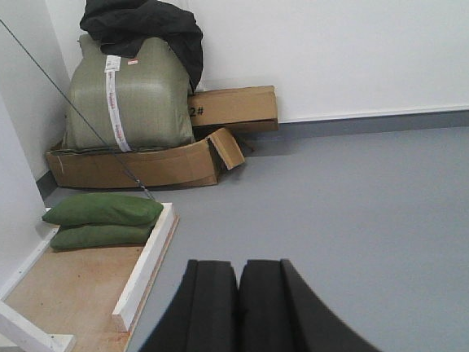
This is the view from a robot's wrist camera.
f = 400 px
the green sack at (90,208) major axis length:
1.5 feet
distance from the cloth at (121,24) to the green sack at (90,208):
3.0 feet
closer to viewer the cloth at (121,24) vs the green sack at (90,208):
the green sack
